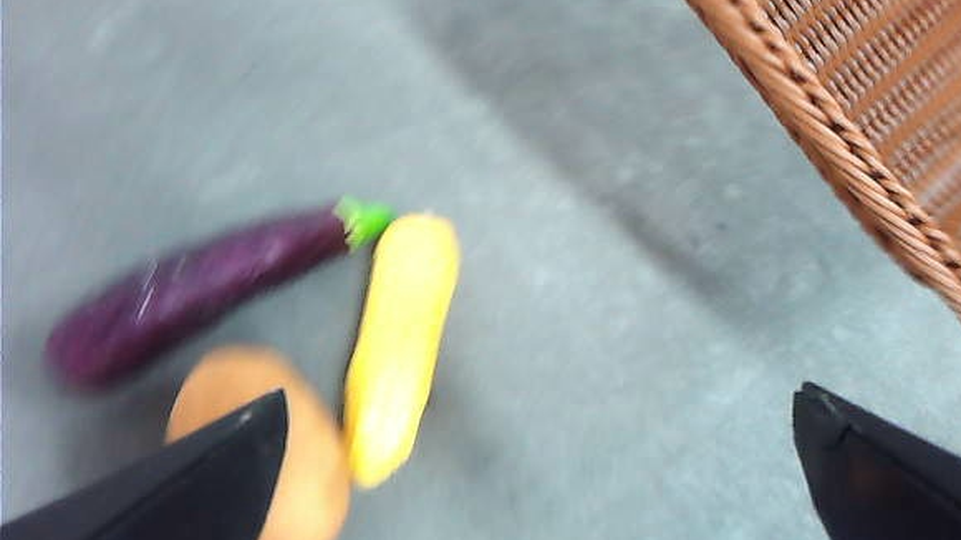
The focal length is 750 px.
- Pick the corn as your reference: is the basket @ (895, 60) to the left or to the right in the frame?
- right
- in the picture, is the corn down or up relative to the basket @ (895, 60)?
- down
